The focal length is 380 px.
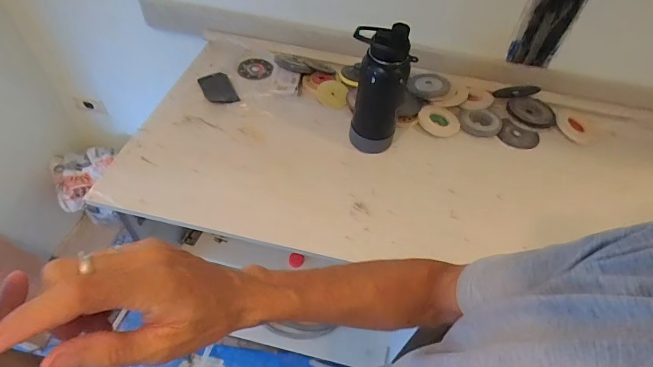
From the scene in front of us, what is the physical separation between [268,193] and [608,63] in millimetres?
944

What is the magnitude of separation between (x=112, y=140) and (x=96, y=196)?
1044mm

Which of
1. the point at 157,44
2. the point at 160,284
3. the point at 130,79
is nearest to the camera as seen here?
the point at 160,284

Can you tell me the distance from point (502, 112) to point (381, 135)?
0.38 meters

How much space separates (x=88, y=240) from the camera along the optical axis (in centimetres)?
155.1

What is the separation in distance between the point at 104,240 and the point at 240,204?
119.4 centimetres

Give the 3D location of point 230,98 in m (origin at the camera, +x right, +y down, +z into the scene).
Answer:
(-0.222, -0.197, 0.871)

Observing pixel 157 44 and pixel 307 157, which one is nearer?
pixel 307 157

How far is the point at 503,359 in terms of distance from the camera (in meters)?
0.24

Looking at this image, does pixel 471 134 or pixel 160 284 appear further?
pixel 471 134

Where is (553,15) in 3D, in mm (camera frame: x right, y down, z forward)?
(548, -405, 911)

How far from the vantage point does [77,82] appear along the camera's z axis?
4.524 ft

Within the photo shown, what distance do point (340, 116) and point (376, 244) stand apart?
339 millimetres

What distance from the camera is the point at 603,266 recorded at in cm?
24.1

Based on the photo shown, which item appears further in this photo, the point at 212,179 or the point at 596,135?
the point at 596,135

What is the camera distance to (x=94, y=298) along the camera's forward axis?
202 millimetres

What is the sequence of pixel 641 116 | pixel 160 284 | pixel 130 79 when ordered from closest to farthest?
pixel 160 284
pixel 641 116
pixel 130 79

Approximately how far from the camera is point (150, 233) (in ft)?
2.92

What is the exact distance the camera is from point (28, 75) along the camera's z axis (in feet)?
4.50

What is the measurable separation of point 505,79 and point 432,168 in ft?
1.32

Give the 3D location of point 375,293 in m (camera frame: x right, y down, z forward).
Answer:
(0.047, 0.106, 0.364)

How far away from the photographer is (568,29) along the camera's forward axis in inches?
36.72

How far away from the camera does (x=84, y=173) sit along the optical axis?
136.8 centimetres
